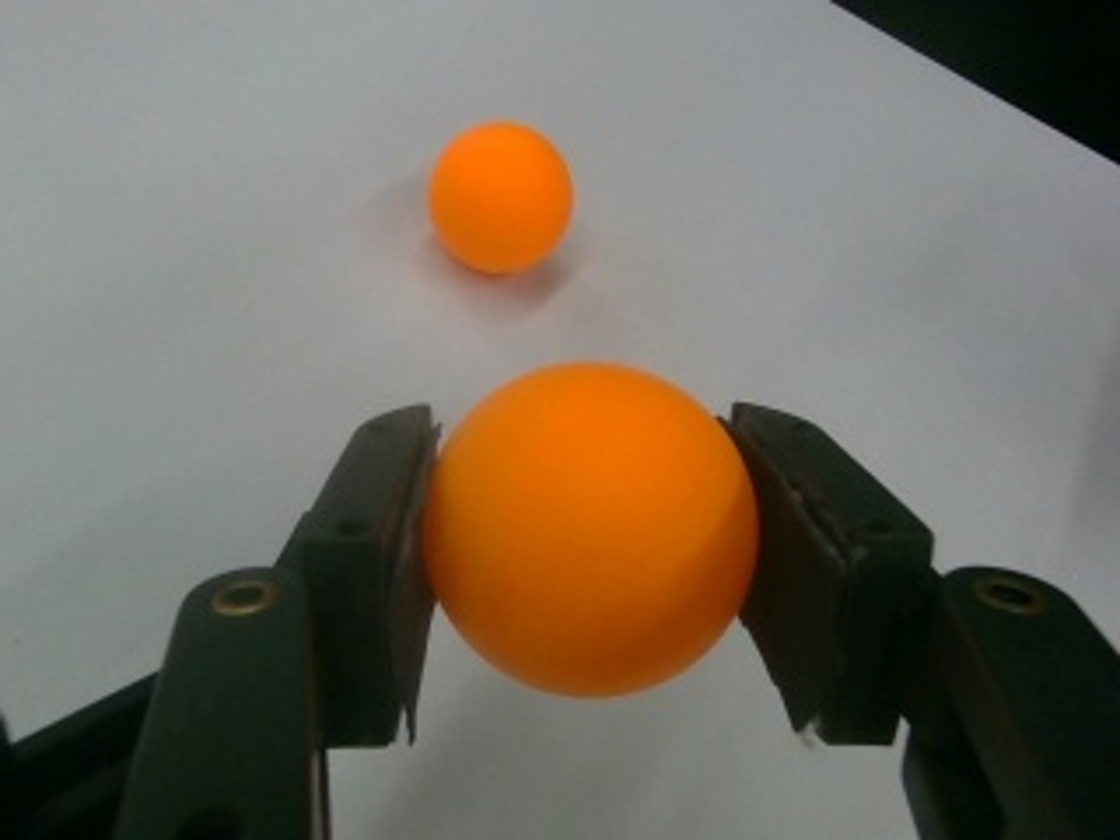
Prompt: I need the width of the orange ball at column 498, row 183. [millimetres] A rough figure will do. Return JSON.
Response: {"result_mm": 37}

Prompt: Camera distance of the orange ball at column 498, row 183 (millimetres)? A rough figure will do. Return JSON.
Response: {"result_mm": 194}

